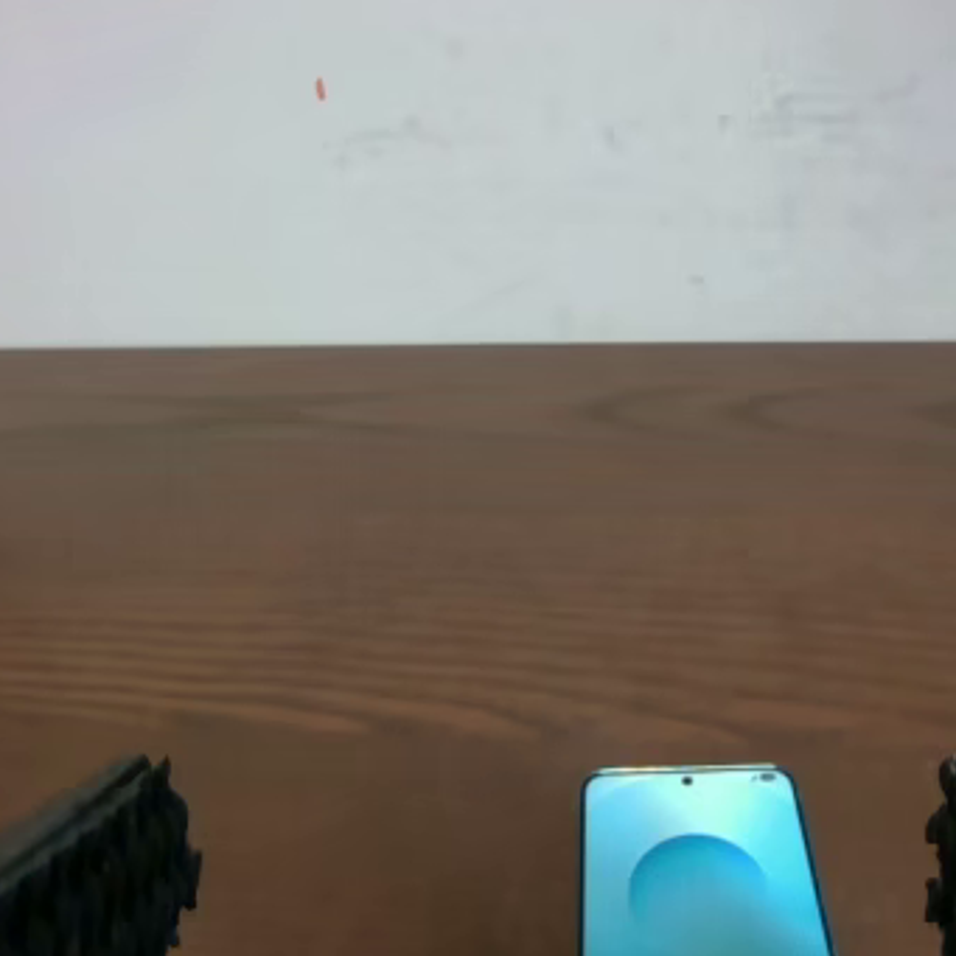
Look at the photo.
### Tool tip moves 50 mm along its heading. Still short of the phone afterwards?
yes

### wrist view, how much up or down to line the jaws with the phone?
down by 147 mm

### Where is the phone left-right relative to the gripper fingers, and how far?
right by 36 mm

